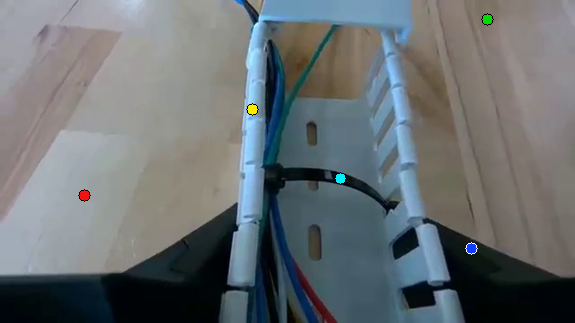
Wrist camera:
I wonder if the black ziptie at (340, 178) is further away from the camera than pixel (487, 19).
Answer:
No.
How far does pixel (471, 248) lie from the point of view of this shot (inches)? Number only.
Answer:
2.7
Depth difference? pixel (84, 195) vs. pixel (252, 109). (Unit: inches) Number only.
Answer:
1.2
